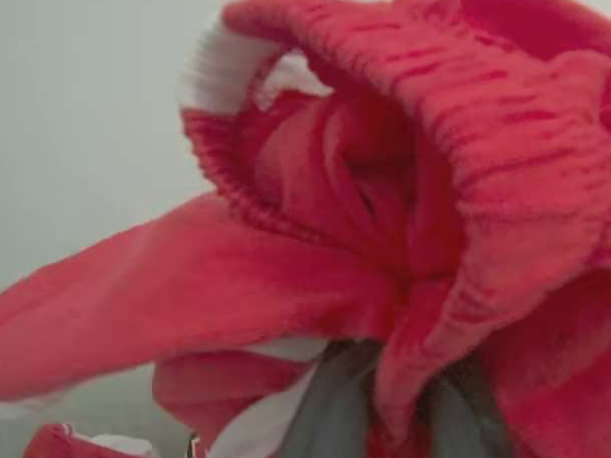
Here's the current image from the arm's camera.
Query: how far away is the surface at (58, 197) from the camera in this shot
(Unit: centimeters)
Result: 38.0 cm
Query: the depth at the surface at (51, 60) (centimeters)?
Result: 33.8 cm
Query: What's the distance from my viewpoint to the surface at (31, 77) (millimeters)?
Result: 340 mm
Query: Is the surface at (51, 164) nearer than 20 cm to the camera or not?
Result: no
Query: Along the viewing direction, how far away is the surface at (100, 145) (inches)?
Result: 14.5 in
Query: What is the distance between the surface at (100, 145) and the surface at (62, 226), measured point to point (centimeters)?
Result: 6.9 cm
